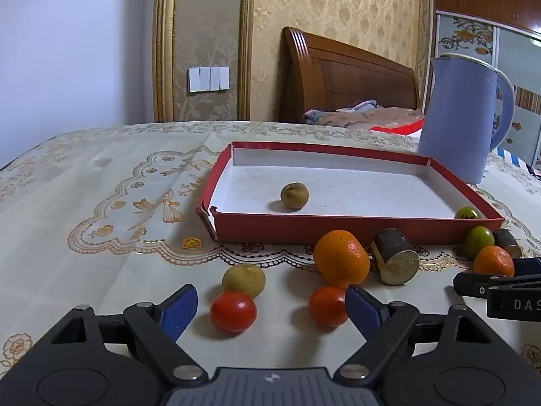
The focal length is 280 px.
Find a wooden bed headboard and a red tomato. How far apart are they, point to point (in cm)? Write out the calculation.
Wooden bed headboard: at (332, 75), depth ≈ 133.5 cm
Red tomato: at (233, 311), depth ≈ 15.8 cm
Offset in the image plane ≈ 88.4 cm
Depth offset = 133.5 - 15.8 = 117.7 cm
Distance = sqrt(offset in the image plane^2 + depth offset^2) = sqrt(88.4^2 + 117.7^2) = 147.2 cm
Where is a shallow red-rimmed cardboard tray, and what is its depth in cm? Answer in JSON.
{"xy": [365, 196], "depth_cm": 33.5}
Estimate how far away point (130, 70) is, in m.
0.791
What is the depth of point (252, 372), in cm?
6.0
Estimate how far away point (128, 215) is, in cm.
27.4
